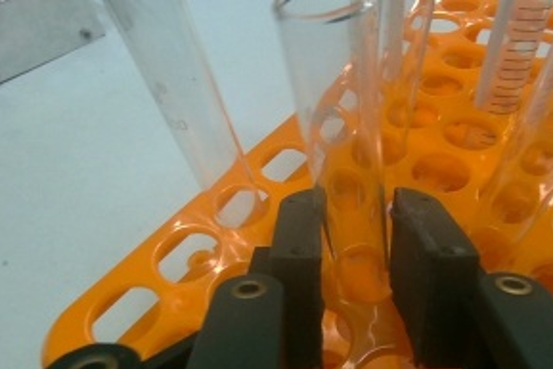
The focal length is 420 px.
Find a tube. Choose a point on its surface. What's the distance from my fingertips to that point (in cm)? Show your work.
Where the fingertips would meet: at (359, 253), depth ≈ 11.2 cm
Tube: at (154, 21), depth ≈ 8.1 cm
Forward = object depth − fingertip depth = 8.1 − 11.2 = -3.1 cm
Right of the fingertips ≈ -4.3 cm
Down from the fingertips ≈ -4.7 cm
Distance = √(forward² + right² + down²) = √((-3.1)² + (-4.3)² + (-4.7)²) = 7.1 cm
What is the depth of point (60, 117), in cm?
25.7
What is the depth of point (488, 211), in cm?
11.8
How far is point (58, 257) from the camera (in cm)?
18.6
